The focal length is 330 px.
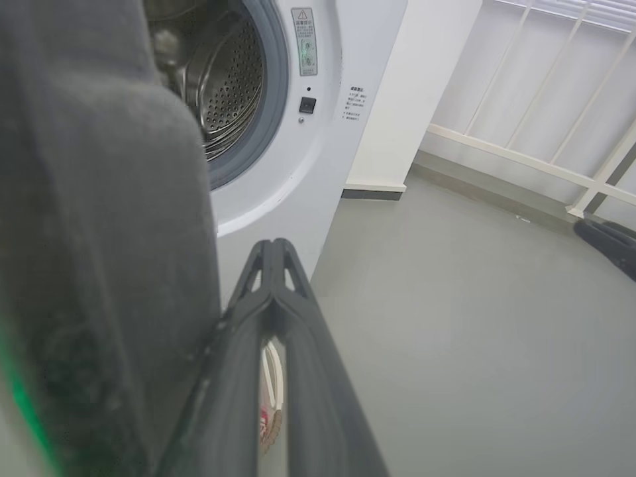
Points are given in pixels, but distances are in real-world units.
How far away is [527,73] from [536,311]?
3.831 feet

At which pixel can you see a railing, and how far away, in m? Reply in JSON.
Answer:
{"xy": [553, 172], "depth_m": 1.706}

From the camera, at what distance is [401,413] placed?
2.171 feet

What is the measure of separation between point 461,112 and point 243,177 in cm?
165.6

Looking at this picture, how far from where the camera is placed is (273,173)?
0.528 meters

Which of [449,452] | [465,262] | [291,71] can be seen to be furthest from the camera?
[465,262]

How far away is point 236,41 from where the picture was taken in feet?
2.363

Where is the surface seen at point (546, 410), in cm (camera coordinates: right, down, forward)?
(50.2, 37.9, 76.3)

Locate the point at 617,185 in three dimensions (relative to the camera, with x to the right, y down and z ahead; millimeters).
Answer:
(1369, -245, 1586)

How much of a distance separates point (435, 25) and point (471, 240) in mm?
774

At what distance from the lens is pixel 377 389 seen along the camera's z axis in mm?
689

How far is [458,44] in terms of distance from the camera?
115.1cm

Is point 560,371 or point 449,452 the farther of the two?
point 560,371

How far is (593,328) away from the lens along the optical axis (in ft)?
3.466

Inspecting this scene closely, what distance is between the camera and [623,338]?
3.454 feet

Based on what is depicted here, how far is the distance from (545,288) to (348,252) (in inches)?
27.23

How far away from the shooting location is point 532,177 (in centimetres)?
177.7

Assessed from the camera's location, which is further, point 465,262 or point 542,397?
point 465,262
